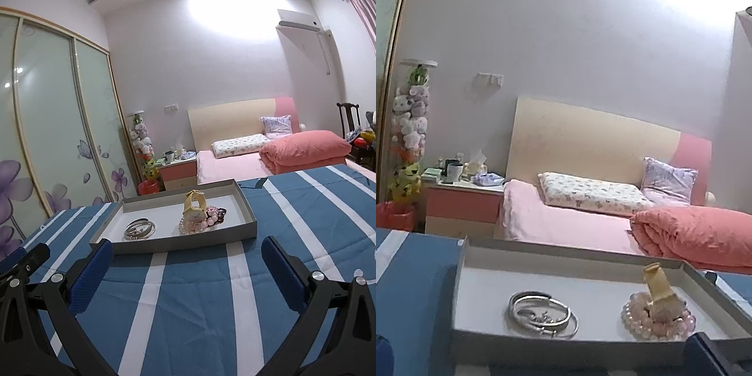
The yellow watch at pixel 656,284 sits 1.2 ft from the camera.
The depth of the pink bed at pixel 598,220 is 6.1 ft.
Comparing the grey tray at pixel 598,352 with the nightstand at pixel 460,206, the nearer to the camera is the grey tray.
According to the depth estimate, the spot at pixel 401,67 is 6.7 ft from the camera.
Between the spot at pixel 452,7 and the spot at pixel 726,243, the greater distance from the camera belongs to the spot at pixel 452,7.
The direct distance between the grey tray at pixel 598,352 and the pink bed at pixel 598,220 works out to 5.2 ft.
